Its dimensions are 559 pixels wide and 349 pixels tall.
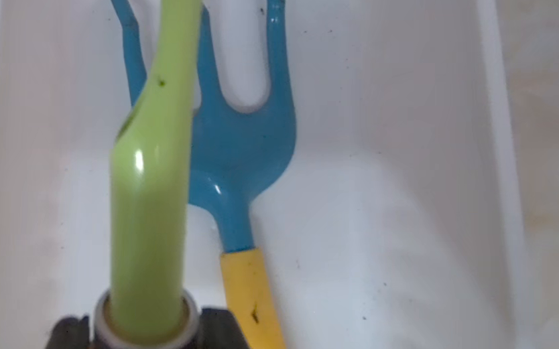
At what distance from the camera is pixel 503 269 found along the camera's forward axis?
16.4 centimetres

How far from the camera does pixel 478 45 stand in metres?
0.164

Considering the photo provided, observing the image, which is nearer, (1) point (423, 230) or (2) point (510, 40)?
(1) point (423, 230)

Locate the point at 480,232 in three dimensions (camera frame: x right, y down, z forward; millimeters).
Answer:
(58, 15, 171)

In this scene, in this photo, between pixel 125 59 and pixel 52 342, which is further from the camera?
pixel 125 59

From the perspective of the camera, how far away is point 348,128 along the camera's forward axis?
0.711 ft

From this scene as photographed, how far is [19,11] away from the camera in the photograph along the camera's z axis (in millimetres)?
135

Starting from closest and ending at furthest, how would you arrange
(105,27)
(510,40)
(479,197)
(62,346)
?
(62,346)
(479,197)
(105,27)
(510,40)

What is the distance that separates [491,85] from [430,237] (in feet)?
0.197

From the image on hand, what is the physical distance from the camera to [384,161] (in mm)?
218

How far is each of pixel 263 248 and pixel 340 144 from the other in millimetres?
54

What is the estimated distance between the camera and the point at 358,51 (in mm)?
216

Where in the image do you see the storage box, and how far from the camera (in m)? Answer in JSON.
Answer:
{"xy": [417, 227], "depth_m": 0.207}

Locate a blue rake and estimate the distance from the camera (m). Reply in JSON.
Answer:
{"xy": [240, 143], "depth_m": 0.196}

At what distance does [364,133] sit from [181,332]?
0.157 meters

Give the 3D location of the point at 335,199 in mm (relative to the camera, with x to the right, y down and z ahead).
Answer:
(21, 9, 215)

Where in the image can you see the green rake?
(150, 185)

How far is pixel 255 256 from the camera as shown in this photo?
0.641 ft

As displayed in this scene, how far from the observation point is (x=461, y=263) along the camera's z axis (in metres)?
0.181
